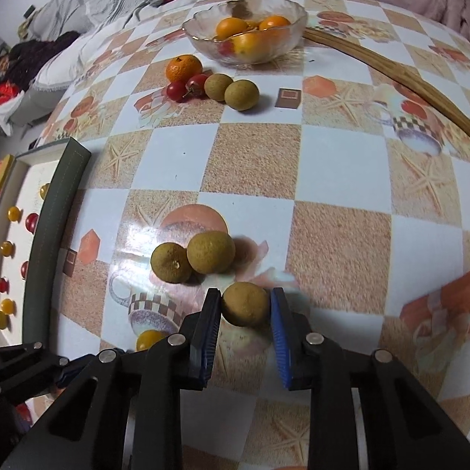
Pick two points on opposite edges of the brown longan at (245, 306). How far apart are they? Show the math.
Real size ≈ 2.4 cm
Edge pixels: (245, 281), (245, 327)
Size in the image = 327 - 281 = 46 px
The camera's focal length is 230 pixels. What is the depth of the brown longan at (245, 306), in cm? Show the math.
Depth = focal length * real size / size in the image = 230 * 2.4 / 46 = 12.0 cm
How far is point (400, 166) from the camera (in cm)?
13.4
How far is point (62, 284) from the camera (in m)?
0.173
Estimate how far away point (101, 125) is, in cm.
21.5
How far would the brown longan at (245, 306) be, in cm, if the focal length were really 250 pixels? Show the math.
Depth = focal length * real size / size in the image = 250 * 2.4 / 46 = 13.0 cm
